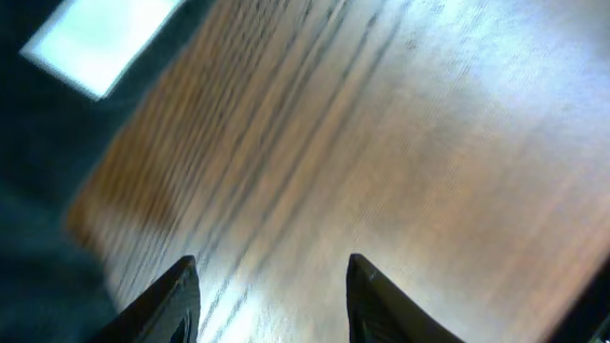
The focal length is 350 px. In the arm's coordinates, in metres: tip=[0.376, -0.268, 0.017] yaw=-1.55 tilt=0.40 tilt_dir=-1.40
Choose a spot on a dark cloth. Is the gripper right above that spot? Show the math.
Dark cloth: at (21, 133)
Spot straight below the gripper: (245, 225)
Gap right in the image ≈ -0.049 m
Gap up in the image ≈ 0.045 m
Image right, in the arm's axes = (cos(yaw), sin(yaw)) = (cos(-1.55), sin(-1.55)) = (0.021, -1.000)
Image up, in the arm's axes = (-sin(yaw), cos(yaw)) = (1.000, 0.021)
Move = gap right · image right + gap up · image up = -0.049 · (0.021, -1.000) + 0.045 · (1.000, 0.021) = (0.044, 0.050) m
New position = tip + move = (0.376, -0.268) + (0.044, 0.050) = (0.420, -0.218) m
Length of the move = √(0.044² + 0.050²) = 0.067 m
Lined up (within 0.02 m)? 0.067 ≥ 0.02, so no
